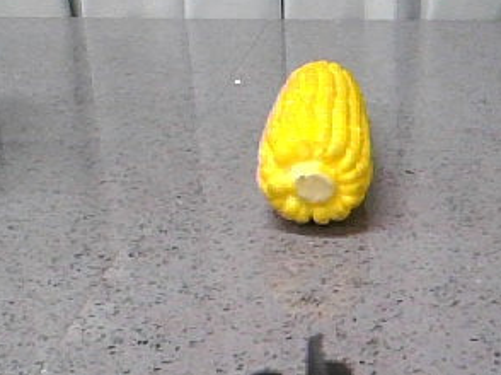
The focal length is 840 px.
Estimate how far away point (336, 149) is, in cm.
35.3
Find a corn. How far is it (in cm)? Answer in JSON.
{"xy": [316, 167], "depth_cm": 35.1}
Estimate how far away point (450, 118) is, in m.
0.508
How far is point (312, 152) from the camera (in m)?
0.354
